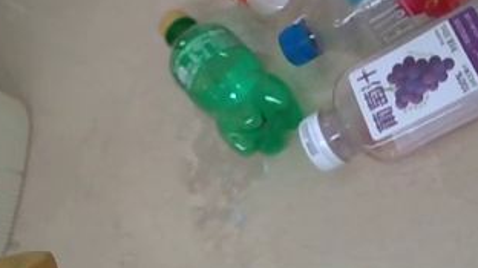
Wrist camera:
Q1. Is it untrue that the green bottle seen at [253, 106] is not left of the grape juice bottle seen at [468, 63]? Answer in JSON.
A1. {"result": "yes"}

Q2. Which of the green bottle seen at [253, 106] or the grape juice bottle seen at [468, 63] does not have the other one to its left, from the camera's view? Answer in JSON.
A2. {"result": "the green bottle"}

